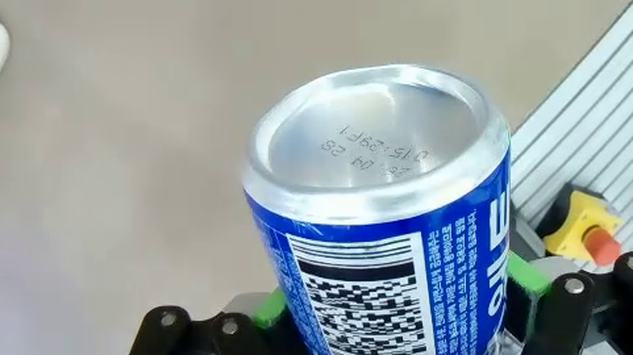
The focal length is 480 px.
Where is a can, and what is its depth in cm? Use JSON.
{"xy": [377, 168], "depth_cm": 8.7}
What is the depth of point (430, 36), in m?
0.32
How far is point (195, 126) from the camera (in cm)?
31.1
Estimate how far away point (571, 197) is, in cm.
55.5
